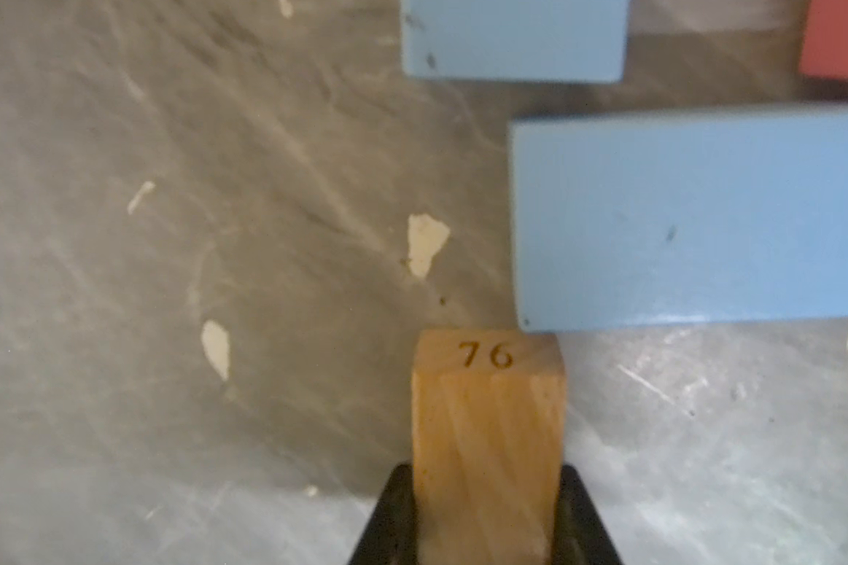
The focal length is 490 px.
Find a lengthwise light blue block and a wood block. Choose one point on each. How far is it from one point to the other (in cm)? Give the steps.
Lengthwise light blue block: at (760, 213), depth ≈ 6.9 cm
Wood block: at (488, 377), depth ≈ 7.4 cm
Offset in the image plane ≈ 4.5 cm
Depth offset = 7.4 - 6.9 = 0.5 cm
Straight-line distance = sqrt(offset in the image plane^2 + depth offset^2) = sqrt(4.5^2 + 0.5^2) = 4.5 cm
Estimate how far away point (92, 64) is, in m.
0.078
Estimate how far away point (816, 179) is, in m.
0.067
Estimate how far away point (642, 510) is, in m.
0.102
